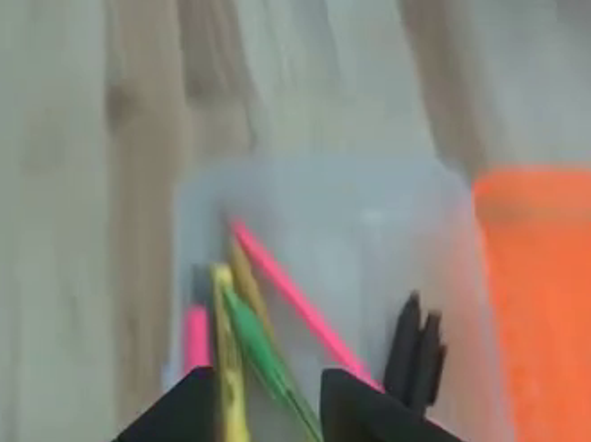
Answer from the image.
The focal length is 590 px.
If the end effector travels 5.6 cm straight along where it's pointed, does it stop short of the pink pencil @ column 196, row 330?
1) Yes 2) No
1

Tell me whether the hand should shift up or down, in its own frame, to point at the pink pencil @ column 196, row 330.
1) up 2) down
2

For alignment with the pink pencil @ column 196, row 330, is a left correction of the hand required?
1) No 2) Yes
2

